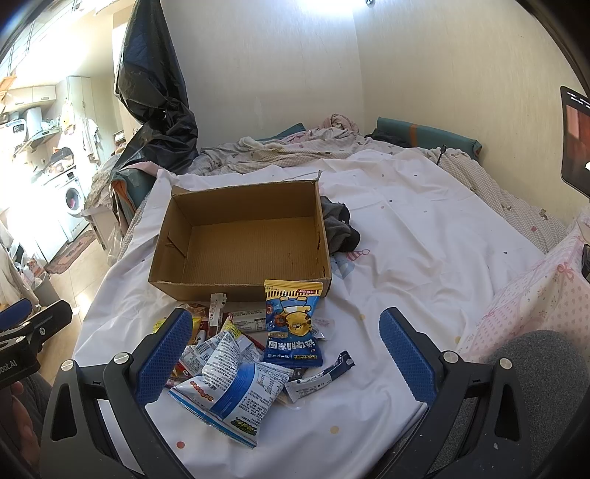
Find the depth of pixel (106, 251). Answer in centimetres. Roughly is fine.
150 centimetres
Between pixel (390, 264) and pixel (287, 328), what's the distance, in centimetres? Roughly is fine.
24 centimetres
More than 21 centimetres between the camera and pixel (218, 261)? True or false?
true
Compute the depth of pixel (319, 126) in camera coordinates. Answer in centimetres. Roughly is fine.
160 centimetres
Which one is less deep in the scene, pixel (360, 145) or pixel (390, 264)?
pixel (390, 264)
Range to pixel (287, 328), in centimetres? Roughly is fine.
27 centimetres
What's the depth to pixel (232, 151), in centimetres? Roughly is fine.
137 centimetres
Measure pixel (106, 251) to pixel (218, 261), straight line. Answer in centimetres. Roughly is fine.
177 centimetres
